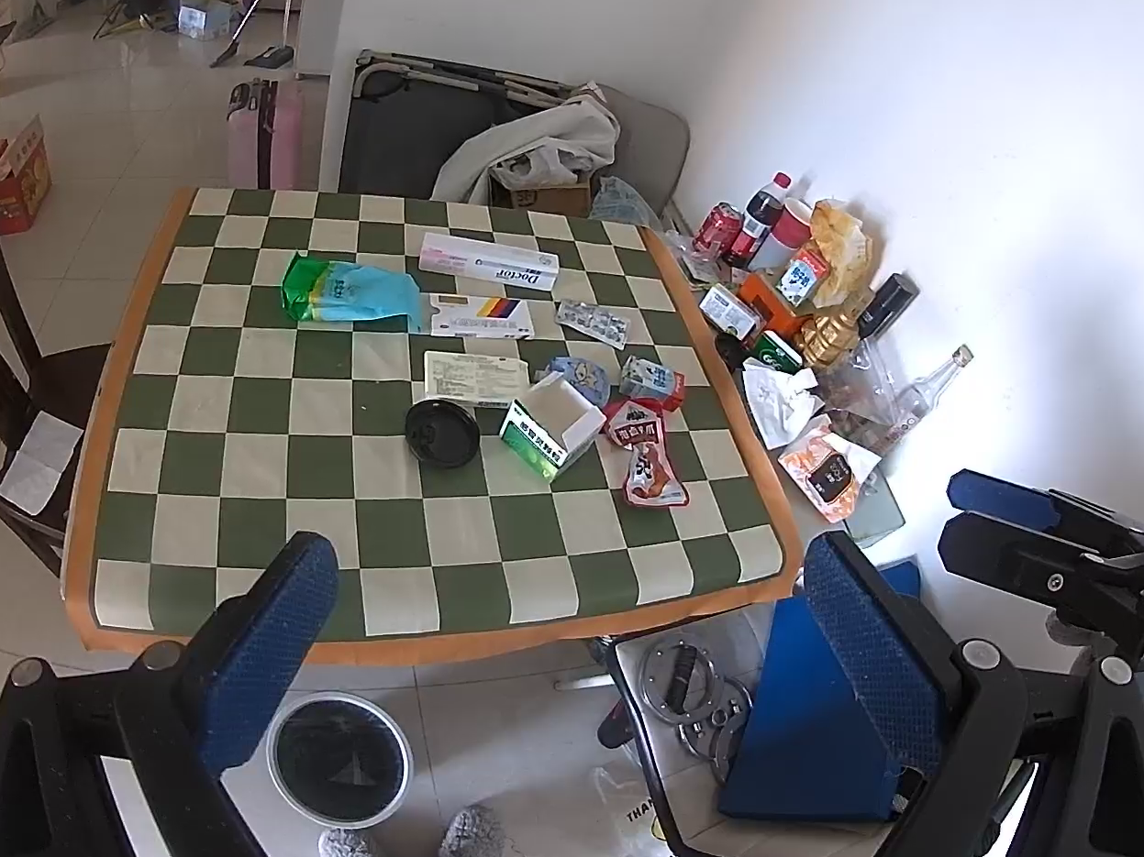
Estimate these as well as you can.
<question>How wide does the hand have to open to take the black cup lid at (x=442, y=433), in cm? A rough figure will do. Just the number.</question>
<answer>9</answer>
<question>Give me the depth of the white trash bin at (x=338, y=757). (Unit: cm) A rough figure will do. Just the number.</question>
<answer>82</answer>
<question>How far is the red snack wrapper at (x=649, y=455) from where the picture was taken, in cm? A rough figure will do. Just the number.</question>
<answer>72</answer>
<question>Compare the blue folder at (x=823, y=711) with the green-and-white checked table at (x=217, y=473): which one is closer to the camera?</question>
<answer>green-and-white checked table</answer>
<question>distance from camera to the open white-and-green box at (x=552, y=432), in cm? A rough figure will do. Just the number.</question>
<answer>61</answer>
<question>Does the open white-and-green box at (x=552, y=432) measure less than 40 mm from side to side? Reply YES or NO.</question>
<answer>NO</answer>
